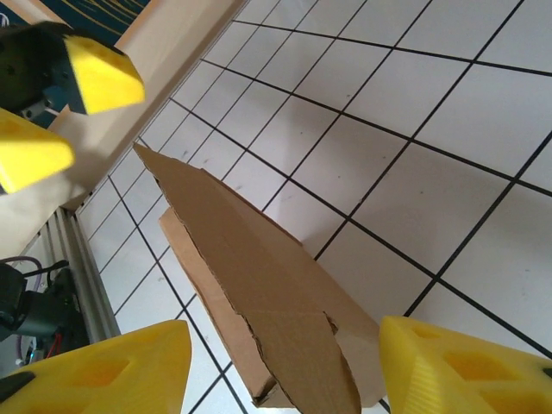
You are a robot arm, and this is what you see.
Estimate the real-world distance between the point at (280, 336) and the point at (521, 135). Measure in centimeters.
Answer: 28.2 cm
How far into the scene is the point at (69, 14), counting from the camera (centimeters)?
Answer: 61.3 cm
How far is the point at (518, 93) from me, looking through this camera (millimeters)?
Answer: 297 mm
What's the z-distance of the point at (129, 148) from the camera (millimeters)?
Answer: 687 mm
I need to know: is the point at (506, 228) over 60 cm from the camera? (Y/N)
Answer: N
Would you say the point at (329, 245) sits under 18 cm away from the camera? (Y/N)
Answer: N
